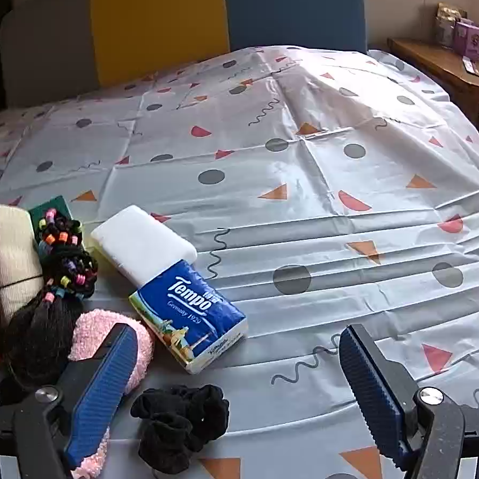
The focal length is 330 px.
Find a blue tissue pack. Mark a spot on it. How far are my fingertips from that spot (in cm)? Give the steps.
Where the fingertips would meet: at (240, 330), depth ≈ 12.9 cm
Blue tissue pack: at (181, 308), depth ≈ 22.0 cm
Ahead = object depth − fingertip depth = 22.0 − 12.9 = 9.1 cm
Right of the fingertips ≈ -3.9 cm
Down from the fingertips ≈ 1.1 cm
Total distance = √(ahead² + right² + down²) = √(9.1² + (-3.9)² + 1.1²) = 10.0 cm
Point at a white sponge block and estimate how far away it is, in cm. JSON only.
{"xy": [137, 243], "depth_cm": 27.8}
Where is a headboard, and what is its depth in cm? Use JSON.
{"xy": [142, 15], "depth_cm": 70.7}
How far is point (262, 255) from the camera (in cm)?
28.2
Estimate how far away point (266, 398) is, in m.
0.195
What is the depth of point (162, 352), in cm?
22.4
